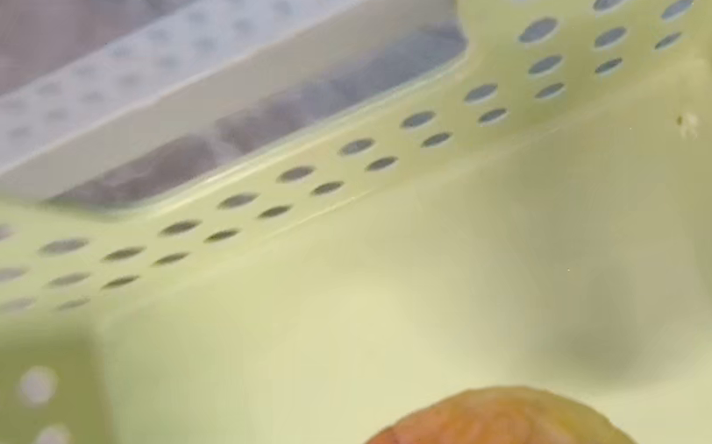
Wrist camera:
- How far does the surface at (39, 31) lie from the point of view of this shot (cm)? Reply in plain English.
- Seen from the camera, the surface at (39, 31) lies at a depth of 22.3 cm.
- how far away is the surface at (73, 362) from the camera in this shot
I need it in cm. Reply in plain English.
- The z-distance from the camera to the surface at (73, 362) is 18.5 cm.
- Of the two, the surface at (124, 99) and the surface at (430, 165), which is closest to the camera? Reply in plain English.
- Between the surface at (124, 99) and the surface at (430, 165), the one more in the foreground is the surface at (124, 99).
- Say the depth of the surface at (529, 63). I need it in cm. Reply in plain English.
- The camera sees the surface at (529, 63) at a depth of 11.7 cm.
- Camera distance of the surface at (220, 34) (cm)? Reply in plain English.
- The camera is separated from the surface at (220, 34) by 9.7 cm.
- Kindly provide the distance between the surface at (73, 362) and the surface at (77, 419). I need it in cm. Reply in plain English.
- Straight-line distance, the surface at (73, 362) to the surface at (77, 419): 1.4 cm.
